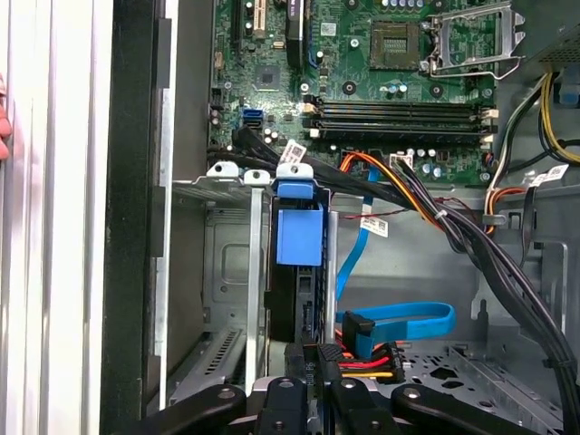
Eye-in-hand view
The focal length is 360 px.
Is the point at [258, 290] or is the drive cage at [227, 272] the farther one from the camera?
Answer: the drive cage at [227, 272]
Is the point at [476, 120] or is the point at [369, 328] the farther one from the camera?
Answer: the point at [476, 120]
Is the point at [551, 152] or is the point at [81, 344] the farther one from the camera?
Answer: the point at [81, 344]
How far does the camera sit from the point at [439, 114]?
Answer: About 0.301 meters.
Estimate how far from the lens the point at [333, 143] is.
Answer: 0.308 meters from the camera.
